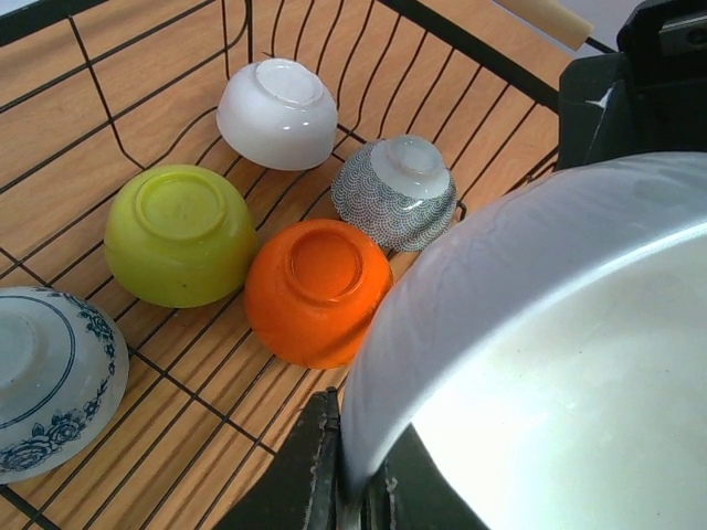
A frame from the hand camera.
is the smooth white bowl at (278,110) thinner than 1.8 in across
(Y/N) N
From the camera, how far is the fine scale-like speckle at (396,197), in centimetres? Around 34.1 cm.
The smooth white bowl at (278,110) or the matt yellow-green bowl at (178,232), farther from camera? The smooth white bowl.
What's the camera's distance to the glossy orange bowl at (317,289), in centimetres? Estimated at 28.4 cm.
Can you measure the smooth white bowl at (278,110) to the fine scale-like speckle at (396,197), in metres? Close to 0.120 m.
